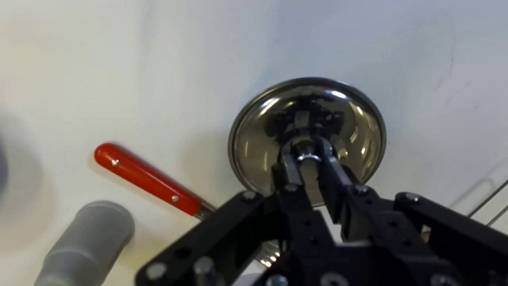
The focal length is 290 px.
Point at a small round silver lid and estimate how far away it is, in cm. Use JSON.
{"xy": [307, 101], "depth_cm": 18.6}
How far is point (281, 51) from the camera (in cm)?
20.7
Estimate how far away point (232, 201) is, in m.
0.116
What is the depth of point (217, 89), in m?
0.211
